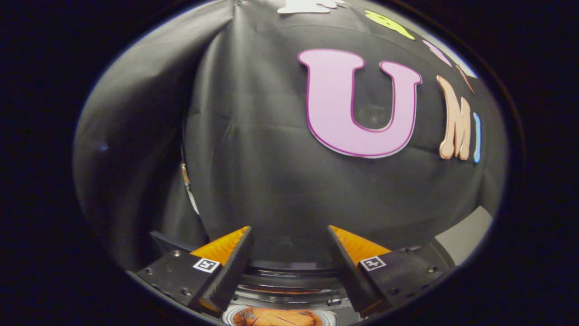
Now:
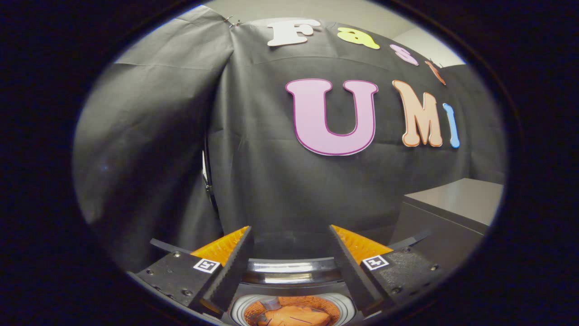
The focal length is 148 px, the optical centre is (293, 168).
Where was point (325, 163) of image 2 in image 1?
[342, 165]
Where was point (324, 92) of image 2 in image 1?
[353, 69]
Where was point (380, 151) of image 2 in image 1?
[411, 158]
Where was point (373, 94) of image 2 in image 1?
[417, 85]
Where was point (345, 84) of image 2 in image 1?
[382, 65]
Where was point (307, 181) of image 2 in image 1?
[314, 186]
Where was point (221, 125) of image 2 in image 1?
[198, 108]
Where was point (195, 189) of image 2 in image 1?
[173, 188]
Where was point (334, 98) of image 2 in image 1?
[365, 80]
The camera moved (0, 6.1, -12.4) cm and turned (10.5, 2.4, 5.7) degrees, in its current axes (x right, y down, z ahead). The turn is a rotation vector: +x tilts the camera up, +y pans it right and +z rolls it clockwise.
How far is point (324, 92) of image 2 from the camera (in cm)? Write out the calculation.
Match in image 1: (353, 69)
Lens distortion: too large to triangulate
Estimated depth ≈ 39.7 cm
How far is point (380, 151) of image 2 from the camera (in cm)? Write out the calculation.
Match in image 1: (411, 158)
Lens distortion: too large to triangulate
Estimated depth ≈ 42.5 cm
